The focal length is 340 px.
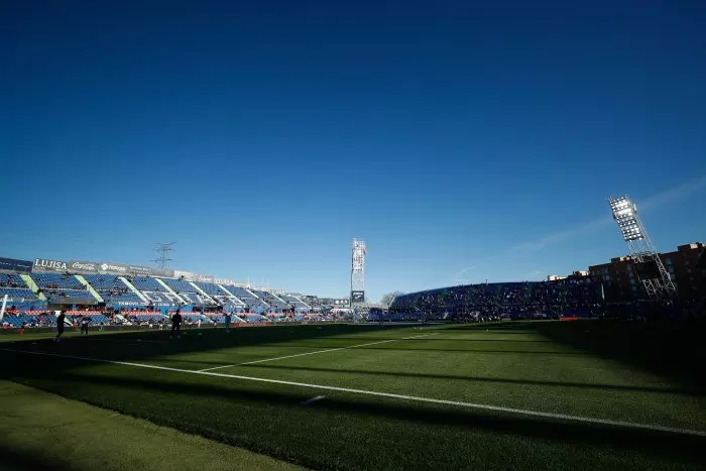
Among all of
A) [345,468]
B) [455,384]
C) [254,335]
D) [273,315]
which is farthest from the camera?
[273,315]

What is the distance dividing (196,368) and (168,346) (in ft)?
26.9

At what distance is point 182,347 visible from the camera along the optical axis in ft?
49.6

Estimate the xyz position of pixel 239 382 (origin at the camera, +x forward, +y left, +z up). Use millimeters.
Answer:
(6941, 2324, -3017)

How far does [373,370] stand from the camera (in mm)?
8211

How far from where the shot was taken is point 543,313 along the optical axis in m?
74.4

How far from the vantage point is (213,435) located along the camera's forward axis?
3938 mm

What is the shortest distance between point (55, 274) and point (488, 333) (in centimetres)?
6285

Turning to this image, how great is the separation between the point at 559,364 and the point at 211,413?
831 cm

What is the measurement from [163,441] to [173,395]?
221 cm

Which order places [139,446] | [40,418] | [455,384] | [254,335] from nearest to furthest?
[139,446]
[40,418]
[455,384]
[254,335]

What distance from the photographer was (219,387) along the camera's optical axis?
21.2ft

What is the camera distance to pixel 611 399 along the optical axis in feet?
16.6

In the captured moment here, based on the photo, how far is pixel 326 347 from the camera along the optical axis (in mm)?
14680

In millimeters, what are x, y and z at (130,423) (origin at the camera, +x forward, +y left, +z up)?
(4586, 3010, -2539)

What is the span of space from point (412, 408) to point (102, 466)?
360 centimetres

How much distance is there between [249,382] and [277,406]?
7.23ft

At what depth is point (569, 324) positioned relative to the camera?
38.3 metres

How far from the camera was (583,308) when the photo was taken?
73.9m

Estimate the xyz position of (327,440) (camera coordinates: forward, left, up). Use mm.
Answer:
(3633, 276, -2195)

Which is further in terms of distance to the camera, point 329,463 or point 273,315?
point 273,315

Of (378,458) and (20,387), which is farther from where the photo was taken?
(20,387)

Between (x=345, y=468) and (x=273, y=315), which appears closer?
(x=345, y=468)
